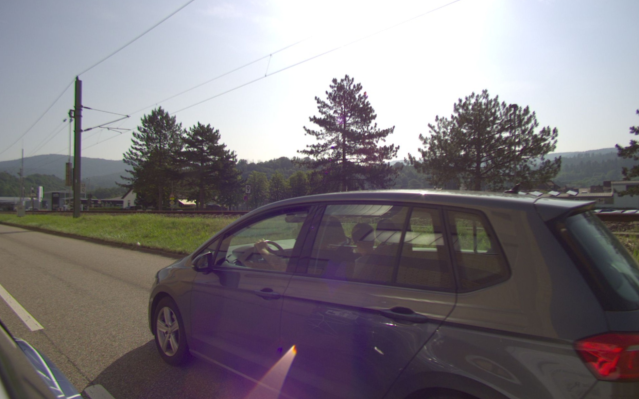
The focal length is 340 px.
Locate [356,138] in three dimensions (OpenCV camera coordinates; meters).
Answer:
(2.96, -4.77, 27.14)

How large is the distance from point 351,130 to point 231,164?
19.5 meters

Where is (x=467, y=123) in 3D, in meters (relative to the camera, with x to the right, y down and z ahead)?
(9.00, -4.48, 20.73)

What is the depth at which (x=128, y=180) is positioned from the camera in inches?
1997

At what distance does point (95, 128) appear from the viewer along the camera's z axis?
2416 cm

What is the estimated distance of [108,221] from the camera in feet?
56.3

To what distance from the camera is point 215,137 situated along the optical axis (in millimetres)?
44859

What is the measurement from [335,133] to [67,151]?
21.0 meters

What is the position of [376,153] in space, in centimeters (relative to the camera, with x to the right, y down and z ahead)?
(507, -400, 3029)

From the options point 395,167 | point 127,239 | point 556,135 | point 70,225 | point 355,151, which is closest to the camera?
point 127,239

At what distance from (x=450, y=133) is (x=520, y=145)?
451 cm

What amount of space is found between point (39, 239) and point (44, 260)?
8.23 meters

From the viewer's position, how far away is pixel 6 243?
13825 millimetres

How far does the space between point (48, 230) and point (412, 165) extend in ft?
72.8

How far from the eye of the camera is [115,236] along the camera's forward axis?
43.5 ft

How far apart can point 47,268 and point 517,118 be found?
24776mm

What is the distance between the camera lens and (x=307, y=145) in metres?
28.7

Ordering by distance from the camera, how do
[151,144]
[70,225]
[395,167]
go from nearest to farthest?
[70,225]
[395,167]
[151,144]

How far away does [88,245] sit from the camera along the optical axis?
13.0m

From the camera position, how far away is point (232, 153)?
151 feet

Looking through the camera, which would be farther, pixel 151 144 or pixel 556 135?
pixel 151 144

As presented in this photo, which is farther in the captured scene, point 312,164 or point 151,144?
point 151,144
